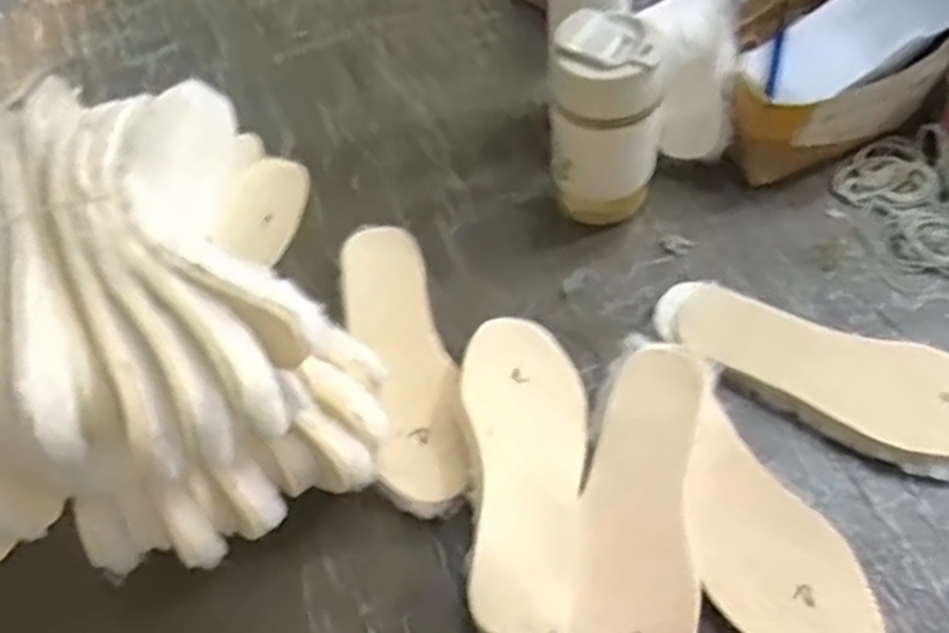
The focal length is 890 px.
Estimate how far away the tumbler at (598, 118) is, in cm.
69.8
